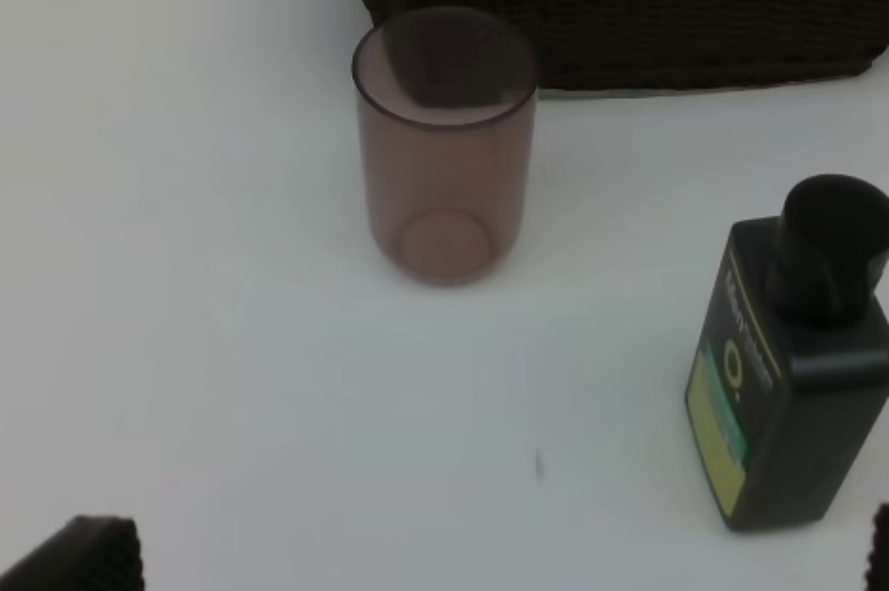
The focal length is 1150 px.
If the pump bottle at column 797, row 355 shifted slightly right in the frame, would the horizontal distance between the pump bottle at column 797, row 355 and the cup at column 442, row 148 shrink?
No.
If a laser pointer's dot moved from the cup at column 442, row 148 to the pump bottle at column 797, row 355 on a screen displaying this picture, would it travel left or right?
Right.
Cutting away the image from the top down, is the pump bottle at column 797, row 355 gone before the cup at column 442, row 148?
No.
